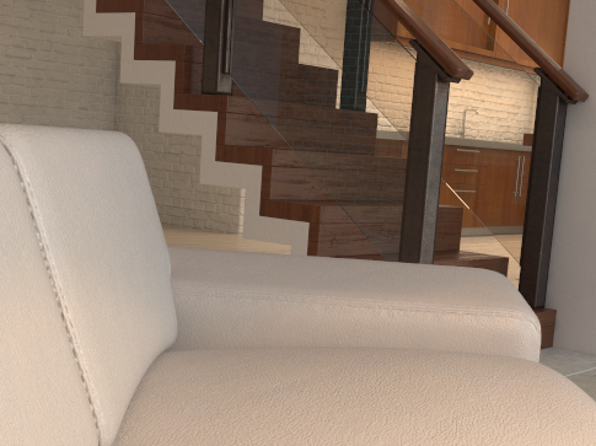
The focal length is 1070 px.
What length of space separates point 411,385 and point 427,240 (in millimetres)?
2243

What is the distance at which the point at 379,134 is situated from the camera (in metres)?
3.84

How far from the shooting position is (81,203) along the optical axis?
1389 mm

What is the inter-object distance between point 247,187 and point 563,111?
132 centimetres

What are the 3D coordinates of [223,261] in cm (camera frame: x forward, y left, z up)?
(219, 15, -8)

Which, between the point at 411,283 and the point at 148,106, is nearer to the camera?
the point at 411,283

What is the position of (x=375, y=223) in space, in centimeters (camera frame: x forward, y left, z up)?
(385, -28, 0)

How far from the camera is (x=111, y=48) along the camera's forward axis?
954 centimetres

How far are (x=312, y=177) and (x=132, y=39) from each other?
98 centimetres

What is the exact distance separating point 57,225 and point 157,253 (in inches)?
26.0

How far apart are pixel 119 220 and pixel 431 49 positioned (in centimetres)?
222

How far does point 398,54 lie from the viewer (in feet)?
12.4

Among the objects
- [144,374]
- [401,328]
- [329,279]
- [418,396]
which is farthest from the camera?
[329,279]

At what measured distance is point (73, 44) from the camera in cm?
923

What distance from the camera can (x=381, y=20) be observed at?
493cm

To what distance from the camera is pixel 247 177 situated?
4.18 m

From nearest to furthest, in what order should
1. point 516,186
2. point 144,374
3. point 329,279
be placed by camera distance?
point 144,374 < point 329,279 < point 516,186

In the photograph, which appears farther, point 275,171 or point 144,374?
point 275,171

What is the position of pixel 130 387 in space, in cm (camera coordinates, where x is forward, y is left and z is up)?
(138, 22, -21)

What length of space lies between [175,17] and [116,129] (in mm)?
5046

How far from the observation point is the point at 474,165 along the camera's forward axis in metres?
4.62

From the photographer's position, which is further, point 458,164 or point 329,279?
point 458,164

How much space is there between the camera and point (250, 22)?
4.23 meters
